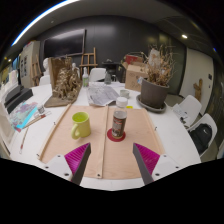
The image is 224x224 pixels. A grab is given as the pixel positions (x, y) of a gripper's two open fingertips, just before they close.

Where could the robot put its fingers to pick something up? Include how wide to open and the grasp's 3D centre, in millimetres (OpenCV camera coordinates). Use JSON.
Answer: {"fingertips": [[112, 106], [129, 108]], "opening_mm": 63, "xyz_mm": [32, -14, 323]}

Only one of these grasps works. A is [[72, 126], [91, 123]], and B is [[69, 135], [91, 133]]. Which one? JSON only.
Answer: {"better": "A", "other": "slips"}

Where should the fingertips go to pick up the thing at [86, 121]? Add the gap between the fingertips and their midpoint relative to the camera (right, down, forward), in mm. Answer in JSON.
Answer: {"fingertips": [[71, 125], [91, 124]], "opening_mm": 90, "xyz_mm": [-136, 58, 359]}

